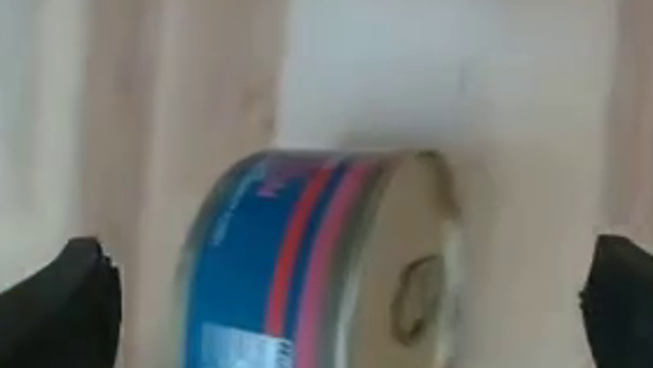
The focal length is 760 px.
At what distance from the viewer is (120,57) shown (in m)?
0.247

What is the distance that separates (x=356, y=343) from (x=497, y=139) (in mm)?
73

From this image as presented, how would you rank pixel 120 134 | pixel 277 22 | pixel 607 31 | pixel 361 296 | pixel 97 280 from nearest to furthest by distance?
pixel 97 280, pixel 361 296, pixel 607 31, pixel 277 22, pixel 120 134

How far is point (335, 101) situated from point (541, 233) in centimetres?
6.9

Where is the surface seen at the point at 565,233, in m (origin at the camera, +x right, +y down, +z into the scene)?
(0.064, 0.013, 0.210)

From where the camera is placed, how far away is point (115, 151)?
0.255 meters

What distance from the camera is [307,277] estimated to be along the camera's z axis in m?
0.171

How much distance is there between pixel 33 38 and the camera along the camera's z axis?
0.845 ft

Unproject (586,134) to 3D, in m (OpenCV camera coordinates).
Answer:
(0.068, -0.013, 0.203)

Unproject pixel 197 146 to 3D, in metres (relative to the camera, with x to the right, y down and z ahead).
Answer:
(-0.042, -0.012, 0.244)

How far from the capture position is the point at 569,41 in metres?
0.200

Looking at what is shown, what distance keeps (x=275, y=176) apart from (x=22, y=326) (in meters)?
0.114

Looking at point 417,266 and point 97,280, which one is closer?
point 97,280

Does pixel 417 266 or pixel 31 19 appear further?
pixel 31 19

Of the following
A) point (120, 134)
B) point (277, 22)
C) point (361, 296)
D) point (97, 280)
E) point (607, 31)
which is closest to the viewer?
point (97, 280)

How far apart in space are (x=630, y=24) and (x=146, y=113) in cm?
14.8

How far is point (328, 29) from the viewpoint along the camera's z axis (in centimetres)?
22.1

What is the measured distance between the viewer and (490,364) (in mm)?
225

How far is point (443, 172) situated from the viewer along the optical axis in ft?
0.704

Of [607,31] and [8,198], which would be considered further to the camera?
[8,198]

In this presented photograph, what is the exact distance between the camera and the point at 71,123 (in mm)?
259

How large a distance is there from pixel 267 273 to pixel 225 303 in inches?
0.49

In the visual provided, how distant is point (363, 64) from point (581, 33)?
0.059 m
